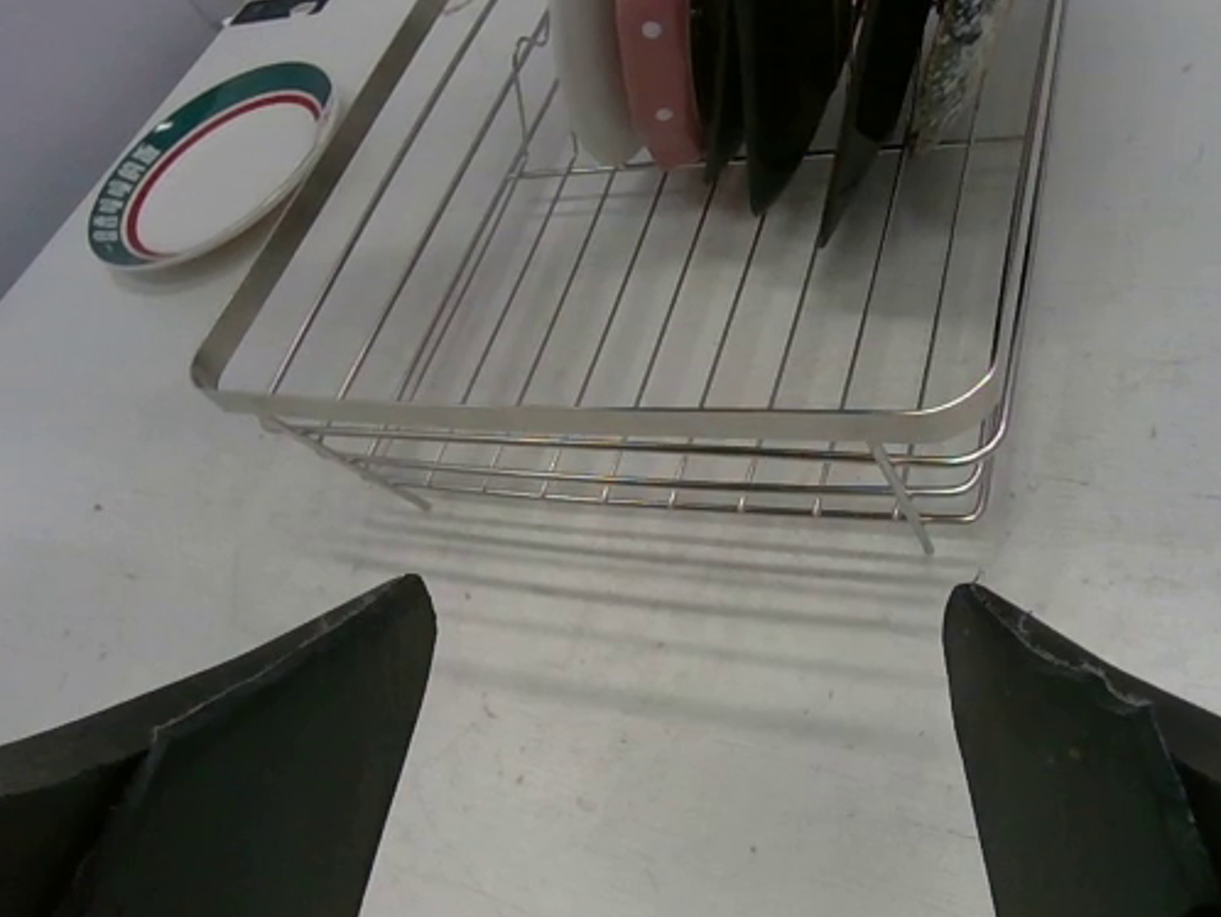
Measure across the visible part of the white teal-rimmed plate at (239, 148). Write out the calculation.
True size ≈ 19.8 cm
Opposite edges: (96, 256), (330, 81)
Apparent size = √((330 − 96)² + (256 − 81)²) = 292 px
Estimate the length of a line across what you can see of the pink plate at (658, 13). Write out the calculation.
True size ≈ 2.7 cm
Opposite edges: (618, 34), (687, 31)
Apparent size = √((687 − 618)² + (34 − 31)²) = 69 px
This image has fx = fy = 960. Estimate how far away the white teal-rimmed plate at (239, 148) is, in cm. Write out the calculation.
Depth = focal length × true size ÷ apparent size = 960 × 19.8 ÷ 292 = 65.1 cm
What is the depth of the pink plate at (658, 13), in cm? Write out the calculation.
Depth = focal length × true size ÷ apparent size = 960 × 2.7 ÷ 69 = 37.6 cm
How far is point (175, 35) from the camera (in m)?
0.837
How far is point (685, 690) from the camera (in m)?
0.357
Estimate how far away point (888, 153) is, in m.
0.467
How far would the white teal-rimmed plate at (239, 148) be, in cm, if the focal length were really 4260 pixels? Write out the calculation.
Depth = focal length × true size ÷ apparent size = 4260 × 19.8 ÷ 292 = 288.9 cm
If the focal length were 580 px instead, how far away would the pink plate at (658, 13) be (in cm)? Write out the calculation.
Depth = focal length × true size ÷ apparent size = 580 × 2.7 ÷ 69 = 22.7 cm
